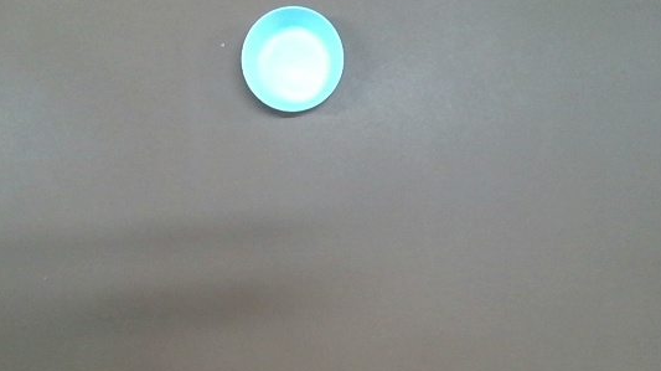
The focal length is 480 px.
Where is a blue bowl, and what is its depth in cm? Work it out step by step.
Location: (290, 57)
Edge pixels: (292, 6), (292, 112)
Apparent size = 112 - 6 = 106 px
Physical size ~ 12.5 cm
Distance from the camera = focal length * physical size / apparent size = 480 * 12.5 / 106 = 56.6 cm
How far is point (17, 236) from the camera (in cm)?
63.8
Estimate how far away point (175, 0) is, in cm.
59.4
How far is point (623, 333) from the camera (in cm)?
64.0
